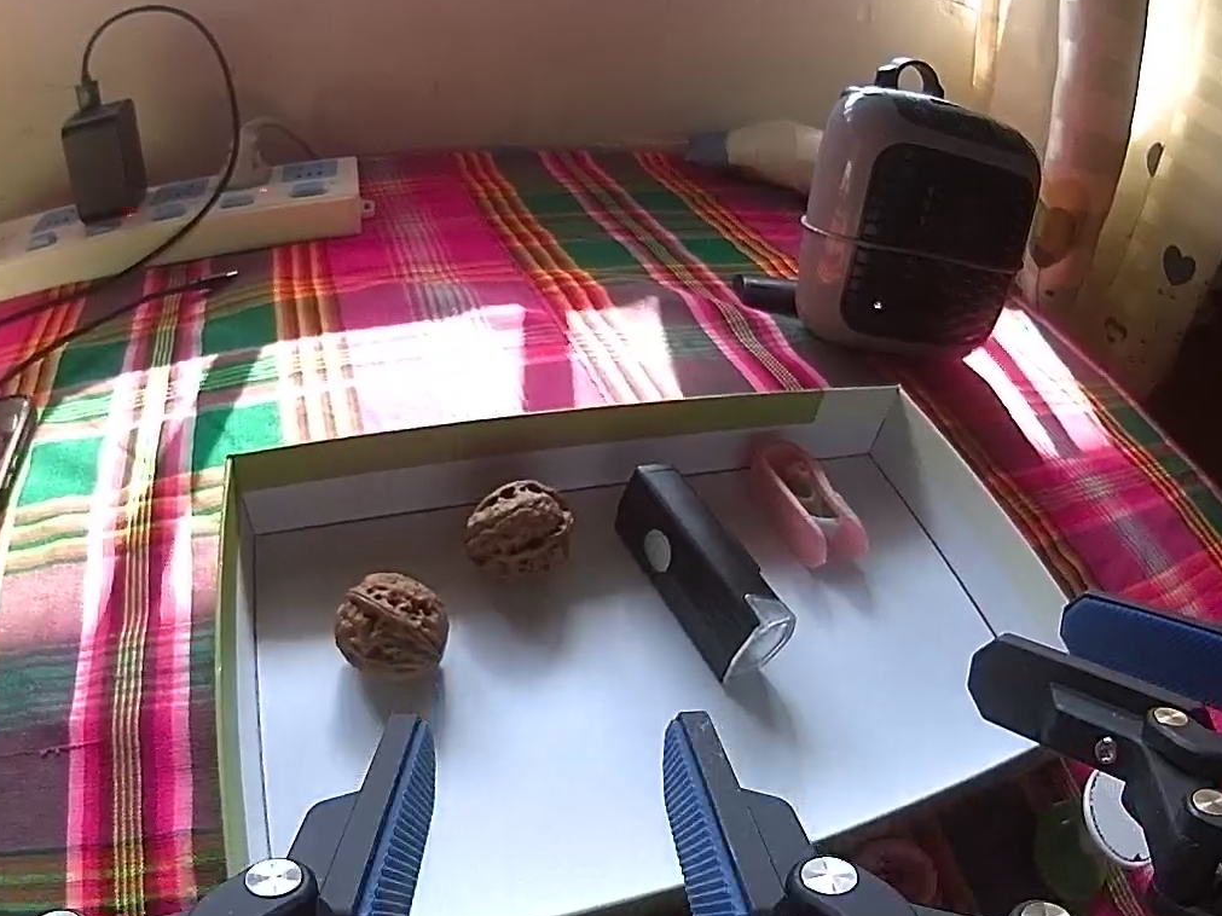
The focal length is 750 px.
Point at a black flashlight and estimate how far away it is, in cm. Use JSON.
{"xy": [698, 569], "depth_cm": 20.5}
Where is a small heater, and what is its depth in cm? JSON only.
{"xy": [916, 206], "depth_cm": 27.9}
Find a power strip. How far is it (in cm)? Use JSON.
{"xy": [161, 225], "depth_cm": 35.0}
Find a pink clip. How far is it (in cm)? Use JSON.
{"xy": [809, 497], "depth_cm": 24.6}
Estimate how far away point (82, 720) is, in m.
0.18
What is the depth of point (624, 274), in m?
0.38
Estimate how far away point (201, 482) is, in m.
0.25
